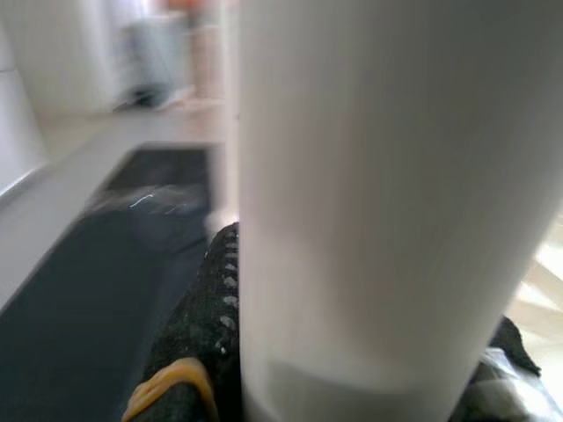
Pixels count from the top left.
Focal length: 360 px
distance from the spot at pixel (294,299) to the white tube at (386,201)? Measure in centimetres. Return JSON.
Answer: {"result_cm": 2.5}
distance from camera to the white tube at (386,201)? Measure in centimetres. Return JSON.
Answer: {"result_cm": 5.1}
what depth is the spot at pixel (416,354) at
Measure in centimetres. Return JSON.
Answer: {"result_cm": 6.3}
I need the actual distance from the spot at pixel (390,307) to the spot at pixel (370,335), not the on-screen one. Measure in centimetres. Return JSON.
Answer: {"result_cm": 0.7}
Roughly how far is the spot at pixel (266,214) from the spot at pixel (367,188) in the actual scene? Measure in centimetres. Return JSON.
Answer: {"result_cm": 1.8}
